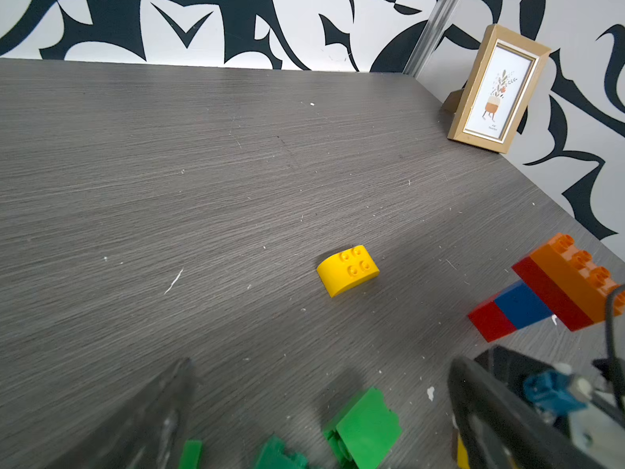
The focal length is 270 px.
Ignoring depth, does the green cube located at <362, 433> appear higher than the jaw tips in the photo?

no

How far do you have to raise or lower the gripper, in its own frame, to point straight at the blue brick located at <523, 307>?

down by 9.1 cm

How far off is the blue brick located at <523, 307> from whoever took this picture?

25.0 cm

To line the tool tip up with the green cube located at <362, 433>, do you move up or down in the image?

down

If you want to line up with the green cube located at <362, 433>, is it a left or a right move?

right

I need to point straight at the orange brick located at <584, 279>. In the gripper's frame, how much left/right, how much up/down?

right by 21.0 cm, down by 4.3 cm

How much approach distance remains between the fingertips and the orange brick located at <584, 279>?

10.5 cm

